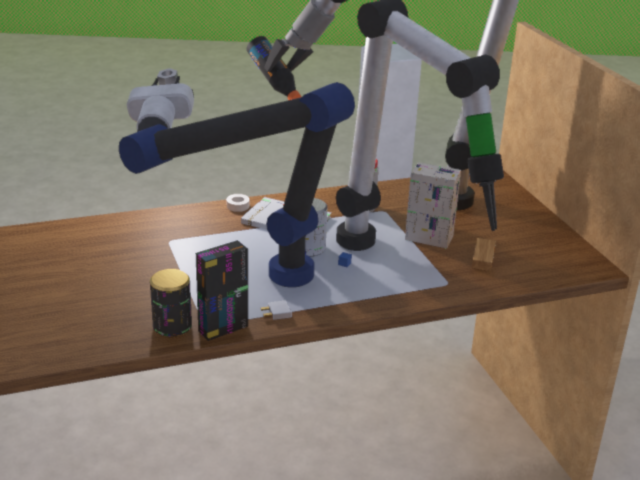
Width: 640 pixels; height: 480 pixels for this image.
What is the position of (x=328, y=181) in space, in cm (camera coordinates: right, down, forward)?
(3.5, -23.8, 375.4)

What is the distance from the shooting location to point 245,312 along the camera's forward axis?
1.75 metres

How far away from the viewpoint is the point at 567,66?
2092mm

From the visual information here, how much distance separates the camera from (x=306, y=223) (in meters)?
1.85

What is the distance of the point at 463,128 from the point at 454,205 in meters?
0.21

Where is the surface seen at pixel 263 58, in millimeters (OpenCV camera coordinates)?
(-133, -427, 2171)

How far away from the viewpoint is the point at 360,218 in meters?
2.01

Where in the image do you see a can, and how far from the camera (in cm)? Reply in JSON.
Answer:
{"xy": [171, 302], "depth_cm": 168.7}

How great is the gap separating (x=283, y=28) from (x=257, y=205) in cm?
330.7

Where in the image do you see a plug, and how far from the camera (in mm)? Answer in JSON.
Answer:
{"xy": [277, 310], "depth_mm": 1795}

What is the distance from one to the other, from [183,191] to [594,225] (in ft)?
6.38

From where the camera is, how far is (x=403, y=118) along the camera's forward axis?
3.60 metres

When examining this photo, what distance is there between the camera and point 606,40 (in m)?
5.30

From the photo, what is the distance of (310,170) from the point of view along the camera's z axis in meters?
1.75

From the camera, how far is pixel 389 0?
177.8 cm

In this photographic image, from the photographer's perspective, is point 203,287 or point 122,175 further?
point 122,175

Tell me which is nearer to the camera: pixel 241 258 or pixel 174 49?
pixel 241 258

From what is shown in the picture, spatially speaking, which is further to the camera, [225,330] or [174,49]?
[174,49]

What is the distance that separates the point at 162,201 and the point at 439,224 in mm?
1751
